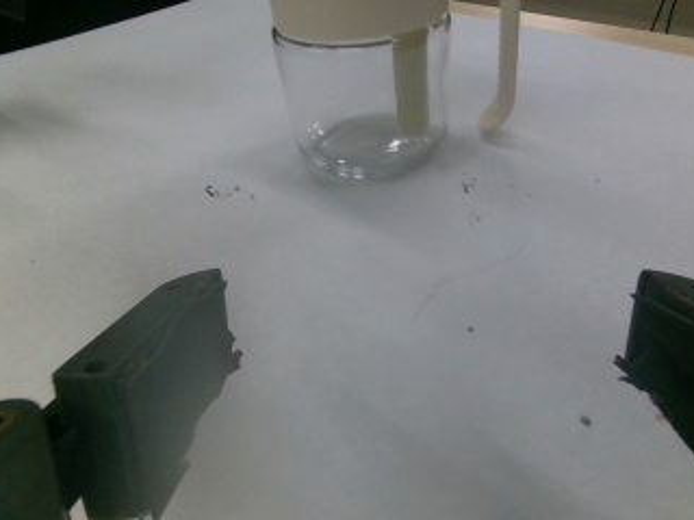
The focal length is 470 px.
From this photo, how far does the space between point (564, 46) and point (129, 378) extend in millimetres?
383

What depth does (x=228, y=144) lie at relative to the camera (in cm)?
28.4

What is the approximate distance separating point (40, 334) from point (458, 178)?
7.50 inches

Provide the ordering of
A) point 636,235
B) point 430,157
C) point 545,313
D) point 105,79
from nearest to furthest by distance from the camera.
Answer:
point 545,313 → point 636,235 → point 430,157 → point 105,79

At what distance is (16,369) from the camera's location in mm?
176

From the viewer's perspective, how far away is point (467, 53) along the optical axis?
1.149 feet

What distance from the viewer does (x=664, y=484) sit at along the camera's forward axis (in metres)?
0.117

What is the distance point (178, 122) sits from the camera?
1.028ft

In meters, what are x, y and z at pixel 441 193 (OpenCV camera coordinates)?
(0.045, -0.032, 0.223)

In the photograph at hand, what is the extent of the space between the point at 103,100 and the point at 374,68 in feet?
0.800

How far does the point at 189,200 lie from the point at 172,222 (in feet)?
0.057

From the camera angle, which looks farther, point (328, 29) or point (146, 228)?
point (146, 228)

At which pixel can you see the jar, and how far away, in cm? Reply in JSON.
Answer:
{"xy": [365, 98], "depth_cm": 21.0}

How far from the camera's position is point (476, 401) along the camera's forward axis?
0.142 meters

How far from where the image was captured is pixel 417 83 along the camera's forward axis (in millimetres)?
210

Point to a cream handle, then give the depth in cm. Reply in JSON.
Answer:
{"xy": [506, 70], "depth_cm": 23.1}

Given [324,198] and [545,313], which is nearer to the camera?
[545,313]

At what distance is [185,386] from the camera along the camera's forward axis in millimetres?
72

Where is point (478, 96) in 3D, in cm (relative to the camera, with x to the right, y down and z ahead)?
(8.4, -10.4, 29.4)
